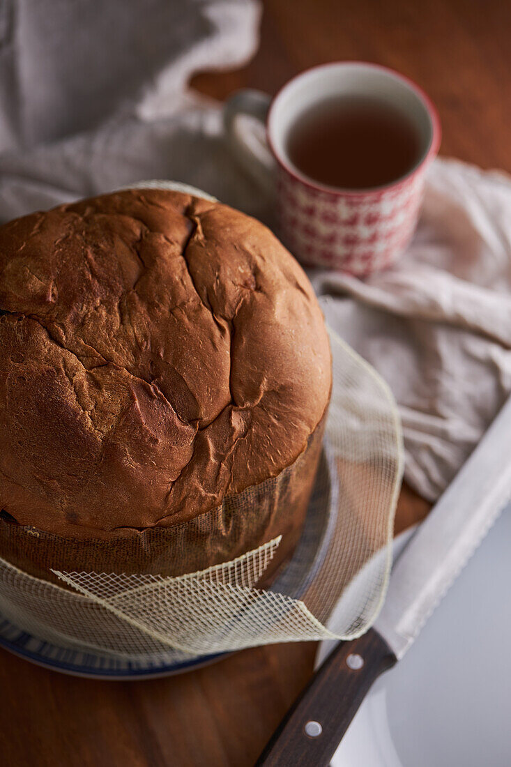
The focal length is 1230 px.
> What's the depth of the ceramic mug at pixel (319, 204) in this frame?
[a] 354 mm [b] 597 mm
b
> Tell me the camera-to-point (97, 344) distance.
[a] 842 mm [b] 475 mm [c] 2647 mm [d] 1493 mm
b
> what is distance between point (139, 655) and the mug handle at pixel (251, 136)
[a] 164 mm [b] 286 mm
b
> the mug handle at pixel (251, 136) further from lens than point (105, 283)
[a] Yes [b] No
a
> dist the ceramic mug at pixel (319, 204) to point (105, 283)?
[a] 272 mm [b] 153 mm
b
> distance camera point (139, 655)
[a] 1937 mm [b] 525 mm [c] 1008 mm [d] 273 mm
b
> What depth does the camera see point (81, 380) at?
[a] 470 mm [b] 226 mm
a
